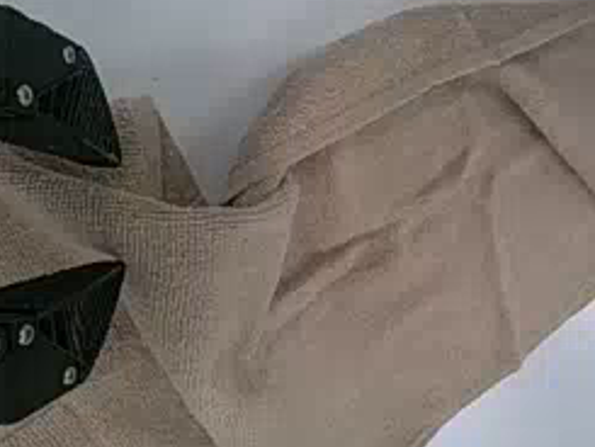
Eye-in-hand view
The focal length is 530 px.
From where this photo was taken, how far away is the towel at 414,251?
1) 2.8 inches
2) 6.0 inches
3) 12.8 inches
3
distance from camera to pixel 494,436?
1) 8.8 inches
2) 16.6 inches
2
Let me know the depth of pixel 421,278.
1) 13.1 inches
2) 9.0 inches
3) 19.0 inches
1
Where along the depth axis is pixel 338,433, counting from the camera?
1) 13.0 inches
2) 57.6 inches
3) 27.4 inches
1
